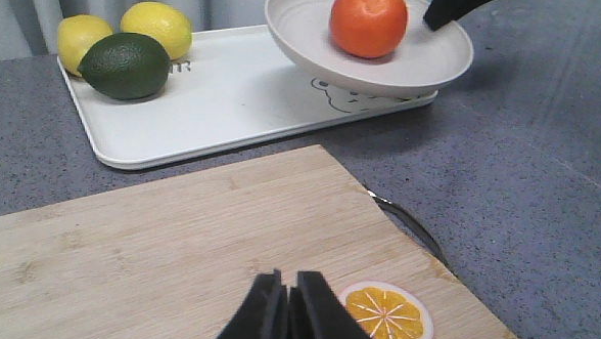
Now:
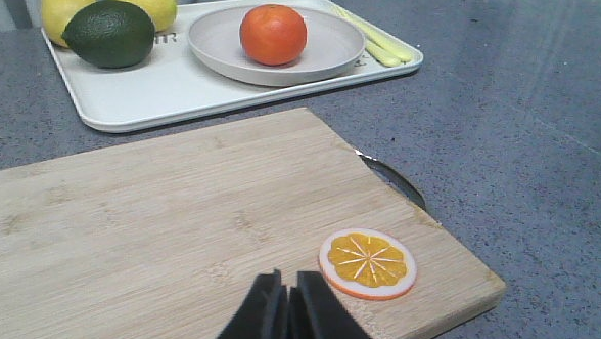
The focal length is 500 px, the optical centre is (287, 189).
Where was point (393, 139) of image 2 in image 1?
[407, 179]
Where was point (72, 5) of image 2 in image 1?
[88, 36]
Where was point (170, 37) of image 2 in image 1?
[184, 66]
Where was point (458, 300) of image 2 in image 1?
out of view
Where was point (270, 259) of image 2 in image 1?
hidden
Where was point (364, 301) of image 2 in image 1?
out of view
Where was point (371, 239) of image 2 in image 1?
[387, 293]
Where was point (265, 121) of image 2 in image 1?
[279, 160]
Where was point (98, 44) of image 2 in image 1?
[113, 77]
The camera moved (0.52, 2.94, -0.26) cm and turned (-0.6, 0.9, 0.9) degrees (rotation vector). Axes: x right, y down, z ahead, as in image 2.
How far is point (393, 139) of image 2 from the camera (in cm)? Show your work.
Match in image 1: (407, 179)
Lens distortion: small
Corrected for the turn = (407, 179) rotated by (0.6, -0.9, -0.9) degrees = (399, 172)
Shift in y = 172 - 139 = 33 px
Pixels from centre = 172 - 189 = -17 px
Depth = (focal length * move down - pixels from centre * move ahead) / shift = (500 * 2.94 - (-17) * (-0.26)) / 33 = (1470 - 4.42) / 33 = 1465.58 / 33 = 44.4 cm
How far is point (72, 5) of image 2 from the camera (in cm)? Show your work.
Match in image 1: (88, 36)
Lens distortion: small
Corrected for the turn = (88, 36) rotated by (0.6, -0.9, -0.9) degrees = (76, 32)
Shift in y = 32 - 5 = 27 px
Pixels from centre = 32 - 189 = -157 px
Depth = (focal length * move down - pixels from centre * move ahead) / shift = (500 * 2.94 - (-157) * (-0.26)) / 27 = (1470 - 40.82) / 27 = 1429.18 / 27 = 52.9 cm
